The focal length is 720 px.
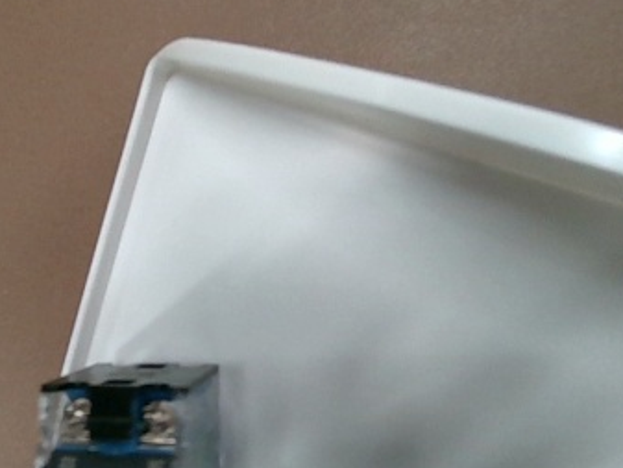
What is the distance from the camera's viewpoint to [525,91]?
21.8 cm

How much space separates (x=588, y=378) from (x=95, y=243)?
0.507 ft

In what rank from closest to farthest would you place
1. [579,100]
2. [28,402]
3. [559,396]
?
[559,396] < [579,100] < [28,402]

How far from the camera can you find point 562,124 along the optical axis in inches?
4.94

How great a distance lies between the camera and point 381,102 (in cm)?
14.3

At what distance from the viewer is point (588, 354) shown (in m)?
0.17

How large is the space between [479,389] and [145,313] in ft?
0.27

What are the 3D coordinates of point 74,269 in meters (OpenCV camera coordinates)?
(-0.082, 0.012, 0.238)

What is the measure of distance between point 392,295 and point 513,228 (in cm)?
3.0

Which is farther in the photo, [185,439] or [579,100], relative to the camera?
[579,100]

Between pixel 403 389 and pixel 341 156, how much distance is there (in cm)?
5.6

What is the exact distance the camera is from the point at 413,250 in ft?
0.55

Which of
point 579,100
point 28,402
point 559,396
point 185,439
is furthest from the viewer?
point 28,402

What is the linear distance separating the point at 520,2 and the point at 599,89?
0.03 meters

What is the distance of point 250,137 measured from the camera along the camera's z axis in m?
0.17

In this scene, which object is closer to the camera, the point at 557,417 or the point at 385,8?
the point at 557,417

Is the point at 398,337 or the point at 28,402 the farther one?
the point at 28,402

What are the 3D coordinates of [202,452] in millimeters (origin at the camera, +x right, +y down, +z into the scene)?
(-24, 47, 151)

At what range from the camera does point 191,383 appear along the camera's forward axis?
0.15m

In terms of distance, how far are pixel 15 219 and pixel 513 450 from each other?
17.3 centimetres

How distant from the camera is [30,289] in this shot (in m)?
0.24

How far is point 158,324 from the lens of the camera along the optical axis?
172 millimetres

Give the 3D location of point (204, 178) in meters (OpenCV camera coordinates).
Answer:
(-0.026, -0.013, 0.169)
